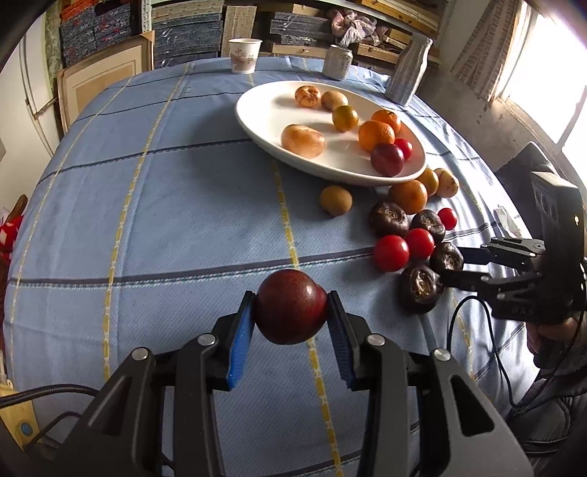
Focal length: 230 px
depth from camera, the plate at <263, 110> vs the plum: farther
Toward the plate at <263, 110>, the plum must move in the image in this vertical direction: up.
